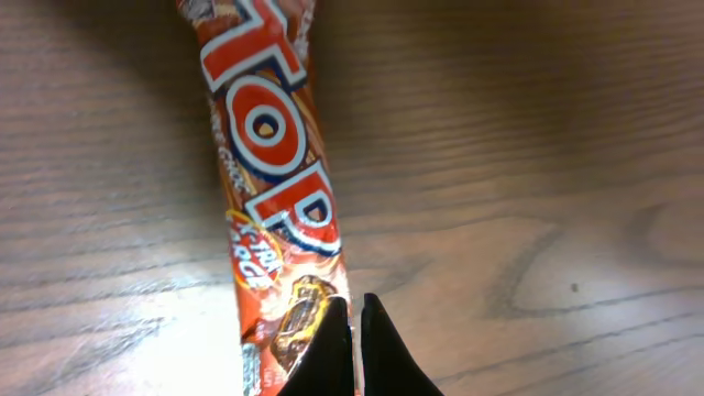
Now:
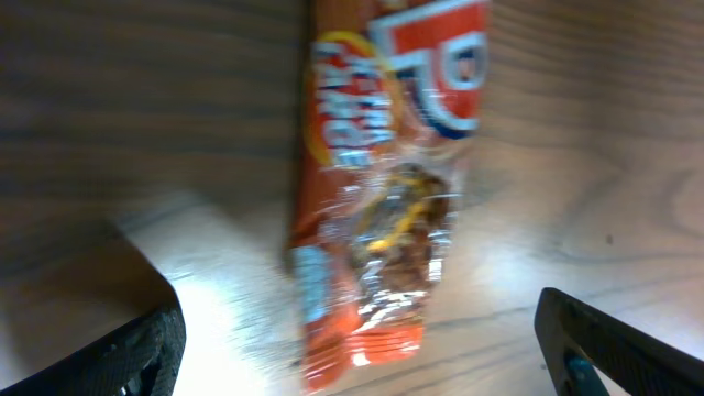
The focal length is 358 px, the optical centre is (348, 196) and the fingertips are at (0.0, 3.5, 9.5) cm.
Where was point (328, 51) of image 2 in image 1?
[229, 221]
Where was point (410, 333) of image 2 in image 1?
out of view
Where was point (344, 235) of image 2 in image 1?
[271, 334]
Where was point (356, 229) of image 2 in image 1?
[279, 328]
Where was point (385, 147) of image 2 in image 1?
[278, 272]
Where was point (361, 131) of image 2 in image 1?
[258, 266]
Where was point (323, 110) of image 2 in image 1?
[236, 256]
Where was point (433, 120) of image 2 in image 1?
[309, 248]
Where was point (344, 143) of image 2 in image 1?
[253, 274]
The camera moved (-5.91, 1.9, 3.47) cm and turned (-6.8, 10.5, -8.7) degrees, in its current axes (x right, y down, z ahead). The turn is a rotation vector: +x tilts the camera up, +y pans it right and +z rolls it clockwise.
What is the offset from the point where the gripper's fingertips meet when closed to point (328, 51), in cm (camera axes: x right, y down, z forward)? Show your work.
Match in image 1: (229, 221)
Lens distortion: small
Corrected for the turn = (229, 221) rotated by (6.8, -10.5, 8.7) degrees = (151, 154)
Disparity in x = 151 − 328 = -177 px
Pixels from centre = 151 − 348 = -197 px
Depth = (focal length × move right − pixels from centre × move ahead) ÷ disparity = (358 × (-5.91) − (-197) × 3.47) ÷ (-177) = (-2115.78 − (-683.59)) ÷ (-177) = -1432.19 ÷ (-177) = 8.1 cm
Right of the camera = (x − centre x) × depth ÷ focal length = (328 − 348) × 8.1 ÷ 358 = -0.5 cm
Down from the camera = (y − centre y) × depth ÷ focal length = (51 − 196) × 8.1 ÷ 358 = -3.3 cm
Offset = (right, down, depth) − fingertips = (-0.5, -3.3, 8.1) − (0.0, 3.5, 9.5) = (-0.5, -6.8, -1.4) cm
Between the fingers? no
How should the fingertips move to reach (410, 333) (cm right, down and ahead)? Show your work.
Match in image 1: out of view, so can't triangulate
Depth by eye ≈ 11.7 cm
Right of the camera = (x − centre x) × depth ÷ focal length = (410 − 348) × 11.7 ÷ 358 = 2.0 cm
Down from the camera = (y − centre y) × depth ÷ focal length = (333 − 196) × 11.7 ÷ 358 = 4.5 cm
Offset = (right, down, depth) − fingertips = (2.0, 4.5, 11.7) − (0.0, 3.5, 9.5) = (2.0, 1.0, 2.2) cm
Between the fingers? no
